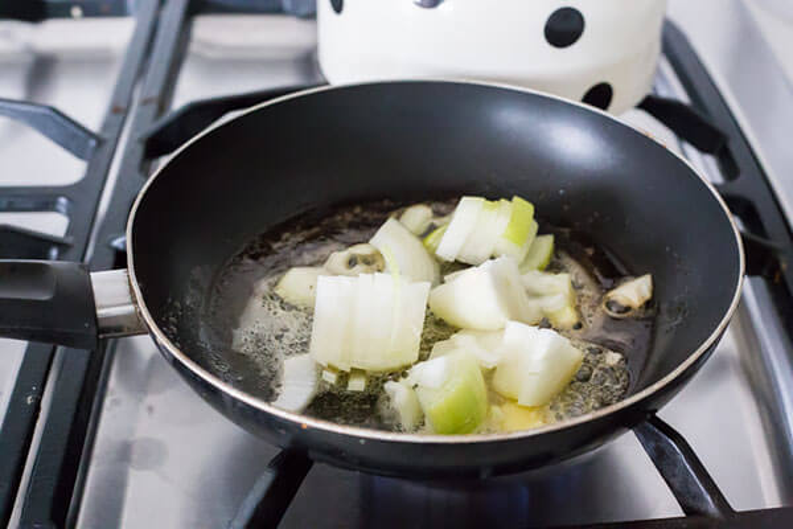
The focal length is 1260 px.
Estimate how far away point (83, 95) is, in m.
0.697
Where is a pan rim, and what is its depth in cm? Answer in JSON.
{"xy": [432, 438], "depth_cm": 40.9}
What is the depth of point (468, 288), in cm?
51.3
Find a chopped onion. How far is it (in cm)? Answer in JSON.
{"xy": [368, 322], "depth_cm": 49.5}
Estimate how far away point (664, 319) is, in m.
0.532
